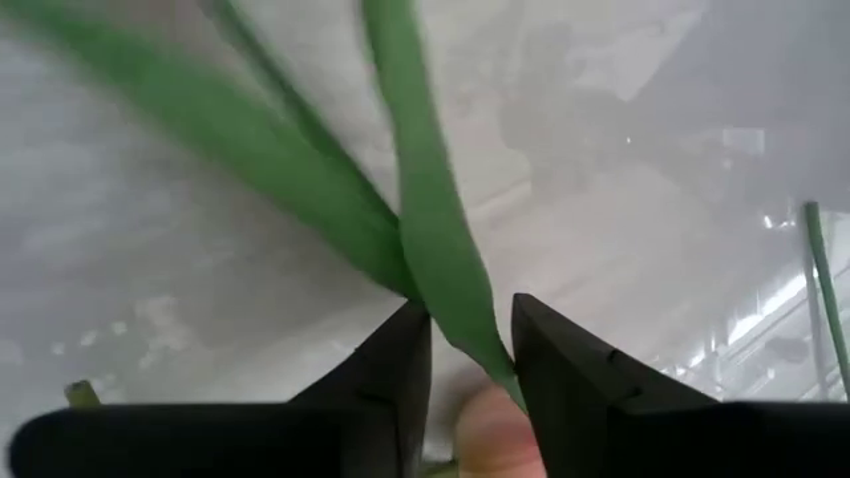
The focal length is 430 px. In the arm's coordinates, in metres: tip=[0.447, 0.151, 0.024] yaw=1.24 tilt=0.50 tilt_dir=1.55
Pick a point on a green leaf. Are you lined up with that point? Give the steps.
Green leaf: pixel (423, 259)
Going straight down, the gripper lands at: (436, 292)
Error right in the picture ≈ -0.006 m
Error up in the picture ≈ 0.012 m
Picture right, in the arm's axes = (cos(yaw), sin(yaw)) = (cos(1.24), sin(1.24)) = (0.325, 0.946)
Picture up, in the arm's axes = (-sin(yaw), cos(yaw)) = (-0.946, 0.325)
Move = error right × picture right + error up × picture up = -0.006 × (0.325, 0.946) + 0.012 × (-0.946, 0.325) = (-0.013, -0.002) m
Target = tip + move = (0.447, 0.151) + (-0.013, -0.002) = (0.434, 0.149) m
Length of the move = √((-0.013)² + (-0.002)²) = 0.013 m
Lined up (within 0.02 m)? 0.013 < 0.02, so yes
